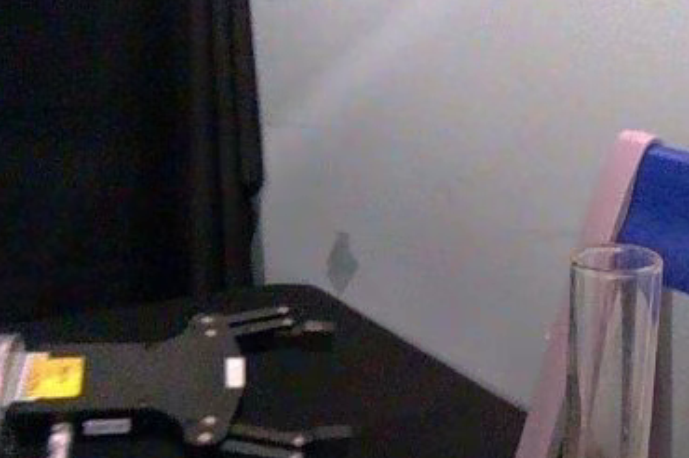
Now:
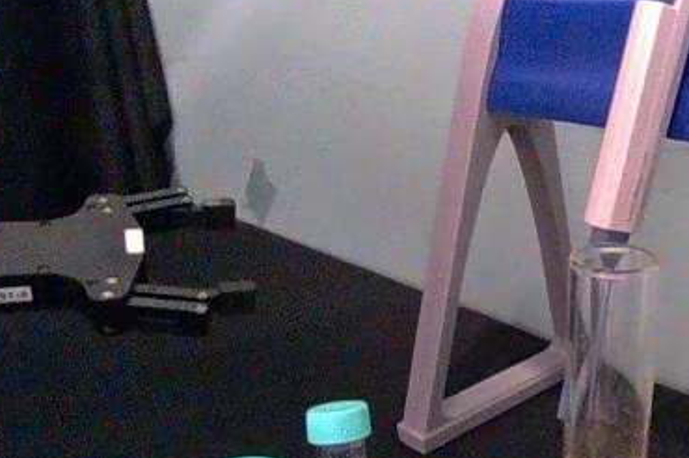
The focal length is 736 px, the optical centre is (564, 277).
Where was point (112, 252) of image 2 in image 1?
[213, 385]
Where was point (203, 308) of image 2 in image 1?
[298, 457]
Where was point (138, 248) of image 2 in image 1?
[239, 381]
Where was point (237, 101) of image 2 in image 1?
[331, 175]
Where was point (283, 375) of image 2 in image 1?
out of view
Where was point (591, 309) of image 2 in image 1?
moved
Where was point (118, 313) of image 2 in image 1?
[220, 457]
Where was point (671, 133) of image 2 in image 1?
out of view
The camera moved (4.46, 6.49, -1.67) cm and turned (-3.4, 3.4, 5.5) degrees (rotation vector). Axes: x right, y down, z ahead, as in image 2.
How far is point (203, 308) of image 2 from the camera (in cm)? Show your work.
Same point in image 1: (298, 457)
Lens distortion: small
With the camera's turn undone = (298, 457) rotated by (3.4, -3.4, -5.5) degrees = (268, 442)
Disparity in y = 442 − 308 = 134 px
Pixels from centre = 442 − 277 = 165 px
Depth = (focal length × move down − pixels from centre × move ahead) / disparity = (736 × 6.49 − 165 × (-1.67)) / 134 = (4776.64 − (-275.55)) / 134 = 5052.19 / 134 = 37.7 cm
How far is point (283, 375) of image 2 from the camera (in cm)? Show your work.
Same point in image 1: out of view, so can't triangulate
Estimated depth ≈ 54.4 cm
